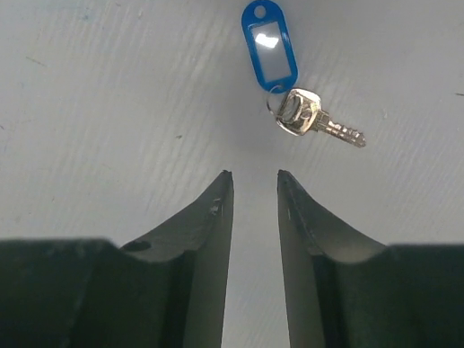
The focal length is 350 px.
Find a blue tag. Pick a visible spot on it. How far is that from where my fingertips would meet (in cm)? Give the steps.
Where the fingertips would meet: at (254, 178), depth: about 14.9 cm
Blue tag: at (266, 31), depth: about 18.1 cm
Forward = object depth - fingertip depth = 18.1 - 14.9 = 3.2 cm
Right of the fingertips: about 0.6 cm
Down from the fingertips: about -7.2 cm
Straight-line distance = sqrt(forward^2 + right^2 + down^2) = sqrt(3.2^2 + 0.6^2 + (-7.2)^2) = 7.9 cm
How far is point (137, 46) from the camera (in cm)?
18.3
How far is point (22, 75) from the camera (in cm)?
18.6
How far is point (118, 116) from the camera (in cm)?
19.3
